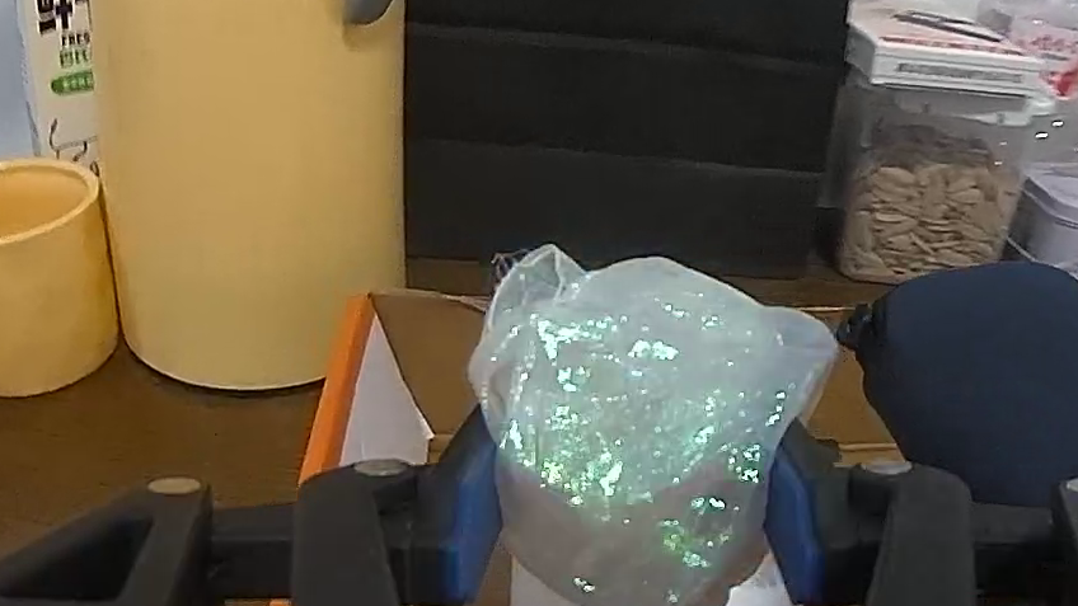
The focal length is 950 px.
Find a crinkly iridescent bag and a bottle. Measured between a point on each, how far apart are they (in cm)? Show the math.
Crinkly iridescent bag: pixel (638, 390), depth ≈ 13.5 cm
Bottle: pixel (1026, 0), depth ≈ 58.1 cm
Difference in the image plane ≈ 30.0 cm
Depth difference = 58.1 - 13.5 = 44.6 cm
Straight-line distance = √(difference in the image plane² + depth difference²) = √(30.0² + 44.6²) = 53.8 cm
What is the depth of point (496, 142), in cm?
50.6
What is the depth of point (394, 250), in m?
0.417
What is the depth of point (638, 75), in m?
0.496
